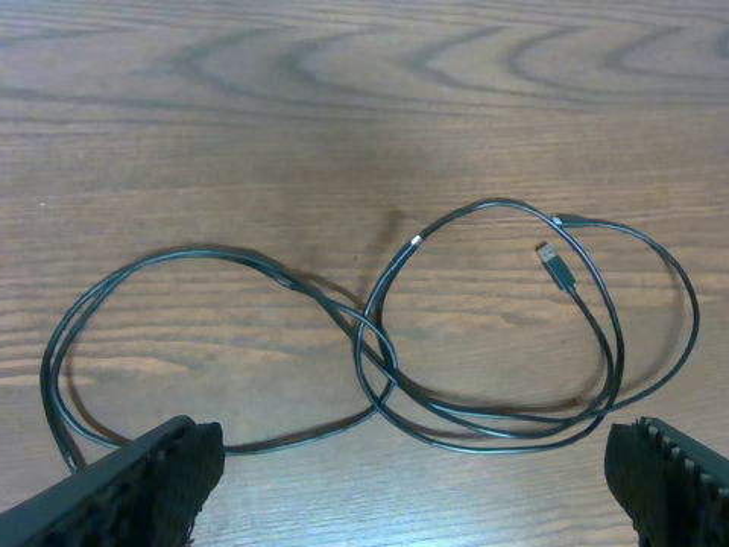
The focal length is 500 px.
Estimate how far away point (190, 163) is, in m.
0.389
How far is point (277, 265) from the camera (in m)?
0.379
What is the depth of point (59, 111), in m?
0.381
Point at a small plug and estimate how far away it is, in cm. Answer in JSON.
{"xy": [556, 266], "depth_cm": 41.5}
